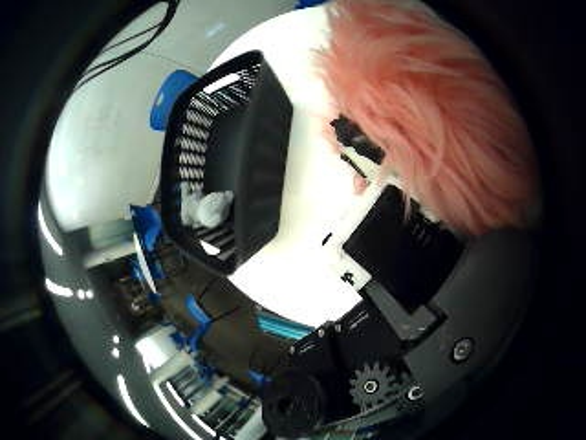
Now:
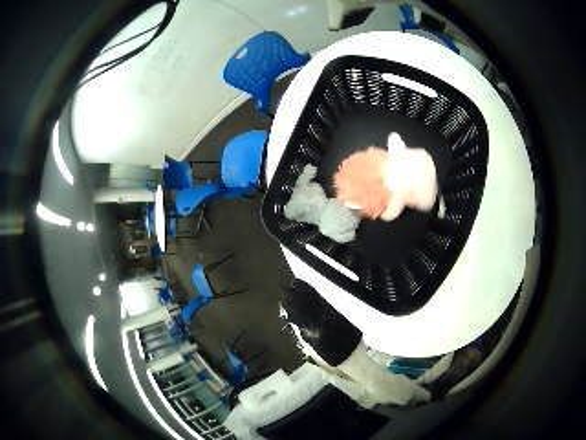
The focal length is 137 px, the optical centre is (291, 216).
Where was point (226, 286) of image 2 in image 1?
[220, 308]
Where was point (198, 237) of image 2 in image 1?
[184, 271]
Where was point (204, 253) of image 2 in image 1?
[194, 285]
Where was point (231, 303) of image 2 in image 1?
[234, 324]
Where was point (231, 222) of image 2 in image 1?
hidden
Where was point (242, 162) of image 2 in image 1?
hidden
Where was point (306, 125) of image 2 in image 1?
[172, 158]
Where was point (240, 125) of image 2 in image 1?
hidden
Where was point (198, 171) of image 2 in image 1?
hidden
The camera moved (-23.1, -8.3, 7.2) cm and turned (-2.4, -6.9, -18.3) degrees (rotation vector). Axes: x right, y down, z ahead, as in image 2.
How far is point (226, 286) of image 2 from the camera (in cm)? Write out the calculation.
Same point in image 1: (220, 308)
Lens distortion: too large to triangulate
Estimated depth ≈ 196.9 cm
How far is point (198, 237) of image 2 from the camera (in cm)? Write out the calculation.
Same point in image 1: (184, 271)
Lens distortion: too large to triangulate
Estimated depth ≈ 233.8 cm
